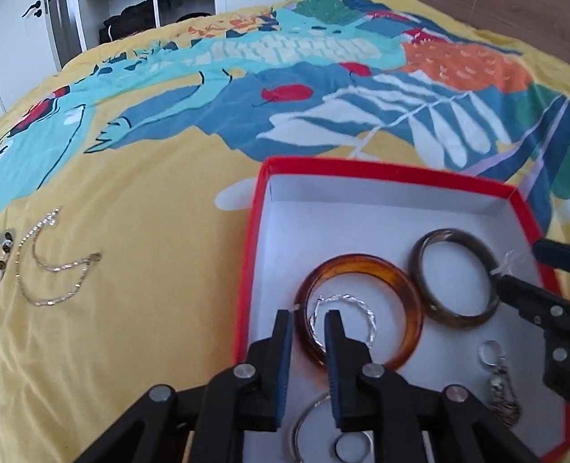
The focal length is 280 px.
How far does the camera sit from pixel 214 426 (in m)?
0.053

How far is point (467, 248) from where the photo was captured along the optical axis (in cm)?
17.1

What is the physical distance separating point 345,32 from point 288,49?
0.227 meters

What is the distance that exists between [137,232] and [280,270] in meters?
0.110

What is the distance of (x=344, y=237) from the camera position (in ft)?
0.592

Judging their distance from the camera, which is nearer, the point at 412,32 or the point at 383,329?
the point at 383,329

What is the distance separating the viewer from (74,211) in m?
0.200

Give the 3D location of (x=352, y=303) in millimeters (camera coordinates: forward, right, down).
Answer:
(154, 39, 42)

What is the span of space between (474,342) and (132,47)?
0.924 metres

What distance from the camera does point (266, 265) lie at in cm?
17.0

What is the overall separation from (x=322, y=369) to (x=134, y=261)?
0.458ft

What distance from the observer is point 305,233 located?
0.183 metres

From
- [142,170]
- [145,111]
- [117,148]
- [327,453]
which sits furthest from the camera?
[145,111]

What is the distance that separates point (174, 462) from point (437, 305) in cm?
15.5

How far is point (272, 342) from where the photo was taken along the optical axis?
0.094 m

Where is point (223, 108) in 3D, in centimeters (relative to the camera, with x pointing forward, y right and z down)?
(28.0, -7.0, -13.6)

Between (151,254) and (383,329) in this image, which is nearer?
(383,329)

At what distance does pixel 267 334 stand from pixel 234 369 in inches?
2.73

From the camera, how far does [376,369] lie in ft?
0.242

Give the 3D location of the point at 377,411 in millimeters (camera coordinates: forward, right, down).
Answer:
(60, 24, 49)

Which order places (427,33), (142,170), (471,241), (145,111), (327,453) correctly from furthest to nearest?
(427,33) > (145,111) > (142,170) > (471,241) > (327,453)

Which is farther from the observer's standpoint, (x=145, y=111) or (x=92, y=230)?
(x=145, y=111)

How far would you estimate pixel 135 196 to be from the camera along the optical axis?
0.205m
